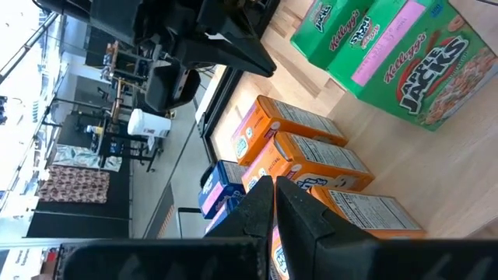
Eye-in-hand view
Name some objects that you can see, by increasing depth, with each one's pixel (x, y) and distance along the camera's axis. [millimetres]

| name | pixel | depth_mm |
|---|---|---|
| green cereal box | [418, 61] | 168 |
| green cereal box | [327, 25] | 205 |
| orange cereal box | [383, 217] | 206 |
| orange cereal box | [308, 162] | 220 |
| orange cereal box | [268, 116] | 251 |
| blue cereal box | [224, 183] | 305 |
| white bucket | [140, 123] | 3989 |

